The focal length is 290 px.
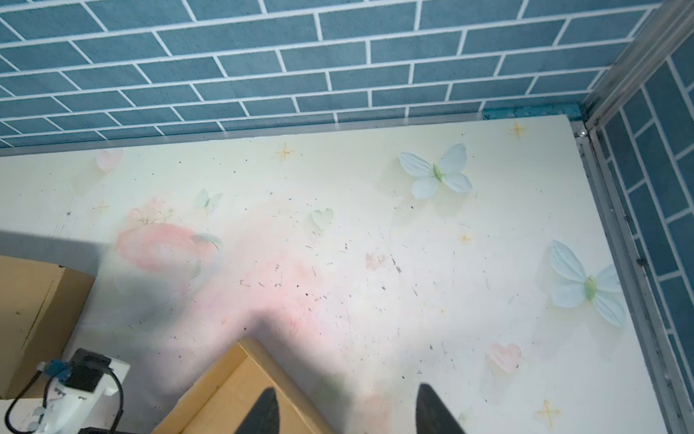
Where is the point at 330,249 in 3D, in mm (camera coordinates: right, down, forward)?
(-25, 47, 435)

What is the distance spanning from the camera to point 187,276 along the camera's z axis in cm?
44.1

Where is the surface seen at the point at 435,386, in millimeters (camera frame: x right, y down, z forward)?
(108, 195, 354)

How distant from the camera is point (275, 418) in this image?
86 millimetres

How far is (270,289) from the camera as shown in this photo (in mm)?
420

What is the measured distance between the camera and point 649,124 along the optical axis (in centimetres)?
42.3

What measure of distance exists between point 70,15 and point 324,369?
531mm

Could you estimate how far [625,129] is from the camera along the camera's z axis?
463 mm

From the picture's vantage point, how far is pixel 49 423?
0.263 meters

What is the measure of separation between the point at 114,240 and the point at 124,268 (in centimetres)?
5.6

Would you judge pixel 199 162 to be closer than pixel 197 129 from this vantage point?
Yes

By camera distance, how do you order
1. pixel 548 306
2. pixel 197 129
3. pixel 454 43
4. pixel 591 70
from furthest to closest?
pixel 197 129 → pixel 591 70 → pixel 454 43 → pixel 548 306

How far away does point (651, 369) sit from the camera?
355mm

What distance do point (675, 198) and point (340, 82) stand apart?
47.0 cm

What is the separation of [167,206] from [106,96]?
0.654 ft

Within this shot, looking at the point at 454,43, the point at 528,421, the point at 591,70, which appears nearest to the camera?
the point at 528,421

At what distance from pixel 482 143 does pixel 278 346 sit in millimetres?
421

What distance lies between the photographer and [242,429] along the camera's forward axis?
0.073 meters

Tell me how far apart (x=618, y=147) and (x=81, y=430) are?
30.84 inches

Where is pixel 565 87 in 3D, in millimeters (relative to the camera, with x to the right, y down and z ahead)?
(344, -190, 482)

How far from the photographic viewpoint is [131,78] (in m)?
0.465

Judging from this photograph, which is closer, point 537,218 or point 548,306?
point 548,306

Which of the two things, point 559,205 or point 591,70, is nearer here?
point 559,205
